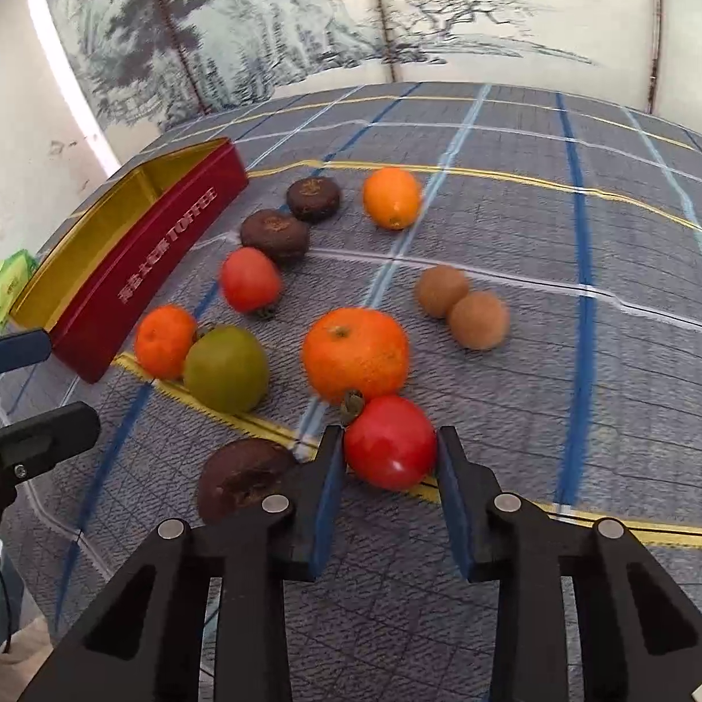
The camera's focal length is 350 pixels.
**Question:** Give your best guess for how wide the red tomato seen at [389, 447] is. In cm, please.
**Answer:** Something like 2.9 cm.

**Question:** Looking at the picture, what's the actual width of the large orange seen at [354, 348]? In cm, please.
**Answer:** The large orange seen at [354, 348]: about 3.9 cm.

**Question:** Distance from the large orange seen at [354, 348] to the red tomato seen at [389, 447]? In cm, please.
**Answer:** About 3.7 cm.

